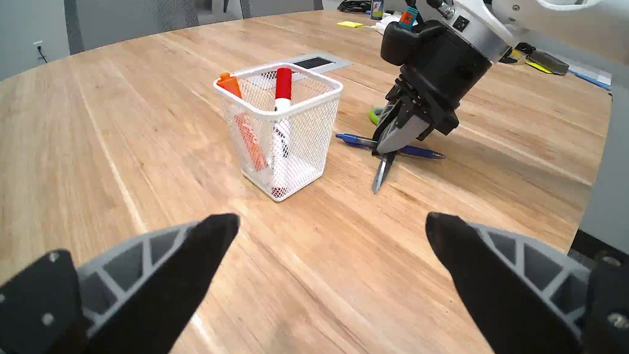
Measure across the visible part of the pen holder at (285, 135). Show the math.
True span ≈ 13.8 cm
Edges: (271, 63), (309, 184)
Span in the image = √((309 - 271)² + (184 - 63)²) = 127 px
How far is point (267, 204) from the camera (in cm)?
29.6
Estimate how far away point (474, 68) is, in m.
0.286
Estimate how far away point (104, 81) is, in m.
0.543
